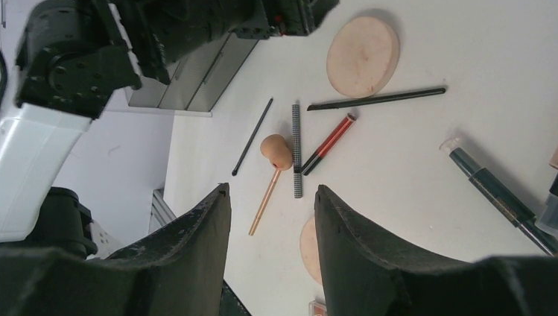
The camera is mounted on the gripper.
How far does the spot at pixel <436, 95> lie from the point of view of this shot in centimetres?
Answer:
30 cm
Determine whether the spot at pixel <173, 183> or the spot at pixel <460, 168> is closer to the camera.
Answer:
The spot at pixel <460, 168>
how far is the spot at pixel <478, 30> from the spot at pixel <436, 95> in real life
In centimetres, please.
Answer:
6 cm
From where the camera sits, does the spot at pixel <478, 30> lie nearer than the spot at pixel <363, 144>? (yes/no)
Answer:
Yes
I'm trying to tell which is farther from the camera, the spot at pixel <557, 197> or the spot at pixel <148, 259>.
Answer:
The spot at pixel <557, 197>
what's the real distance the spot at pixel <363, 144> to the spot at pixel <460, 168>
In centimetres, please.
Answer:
11 cm
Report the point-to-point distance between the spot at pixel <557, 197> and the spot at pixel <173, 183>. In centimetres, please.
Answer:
73 cm
